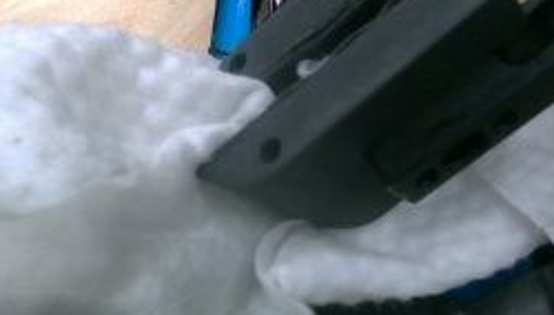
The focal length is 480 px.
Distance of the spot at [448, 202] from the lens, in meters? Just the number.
0.065
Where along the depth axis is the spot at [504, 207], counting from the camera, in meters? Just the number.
0.063
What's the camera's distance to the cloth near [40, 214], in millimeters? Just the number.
48
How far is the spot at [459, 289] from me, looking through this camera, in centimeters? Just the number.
6.4
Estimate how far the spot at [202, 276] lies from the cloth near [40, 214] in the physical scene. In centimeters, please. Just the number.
1.9
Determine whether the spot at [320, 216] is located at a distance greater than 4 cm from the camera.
yep
